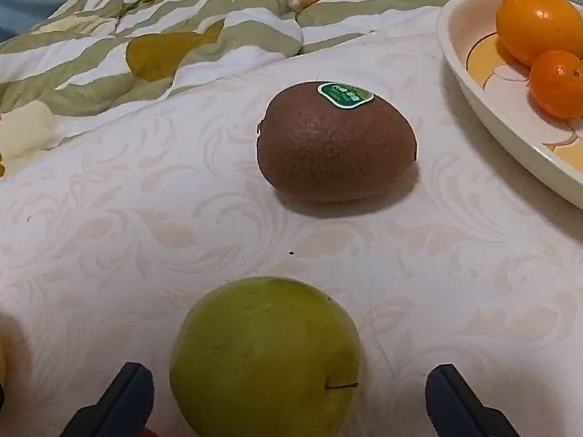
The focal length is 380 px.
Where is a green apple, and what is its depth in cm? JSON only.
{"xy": [264, 369], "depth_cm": 8.7}
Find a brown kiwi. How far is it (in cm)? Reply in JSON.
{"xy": [337, 144], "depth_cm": 13.1}
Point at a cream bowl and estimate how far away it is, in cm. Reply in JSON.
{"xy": [473, 90], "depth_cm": 13.4}
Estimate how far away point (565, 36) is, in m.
0.137
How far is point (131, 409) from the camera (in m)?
0.090
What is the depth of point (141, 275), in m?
0.160
